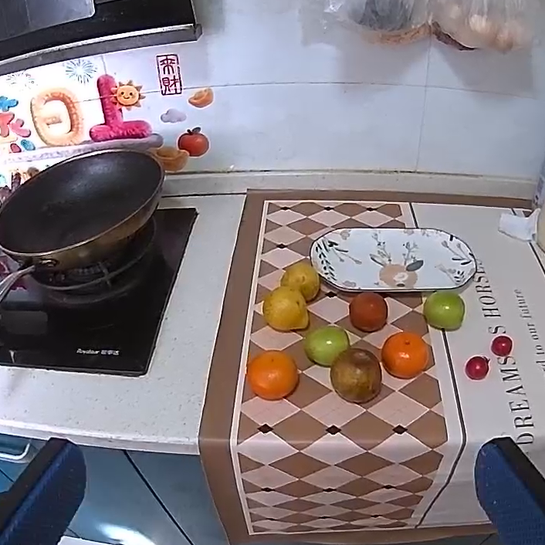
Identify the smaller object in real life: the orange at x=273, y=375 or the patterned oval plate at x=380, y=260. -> the orange
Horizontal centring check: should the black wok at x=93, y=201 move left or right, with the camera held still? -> right
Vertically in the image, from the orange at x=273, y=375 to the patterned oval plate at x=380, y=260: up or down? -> up
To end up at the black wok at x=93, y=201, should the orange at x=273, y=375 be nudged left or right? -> left
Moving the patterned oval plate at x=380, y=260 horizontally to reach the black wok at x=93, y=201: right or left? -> left
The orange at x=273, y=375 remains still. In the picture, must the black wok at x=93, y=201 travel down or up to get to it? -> down
